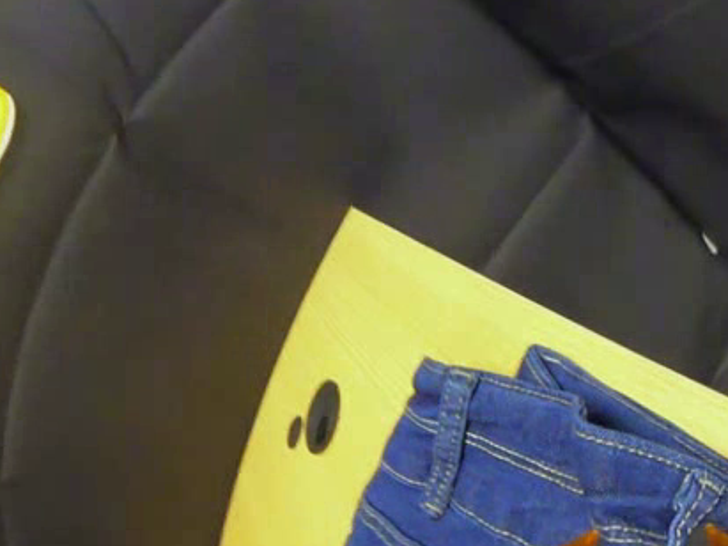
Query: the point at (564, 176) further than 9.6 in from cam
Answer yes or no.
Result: yes
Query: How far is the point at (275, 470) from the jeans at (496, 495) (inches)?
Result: 10.0 in
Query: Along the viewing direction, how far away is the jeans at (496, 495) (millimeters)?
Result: 172 mm
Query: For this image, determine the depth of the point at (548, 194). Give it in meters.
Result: 0.520 m
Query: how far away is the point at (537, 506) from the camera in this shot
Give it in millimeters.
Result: 155 mm
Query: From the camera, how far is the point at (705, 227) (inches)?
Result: 23.1 in
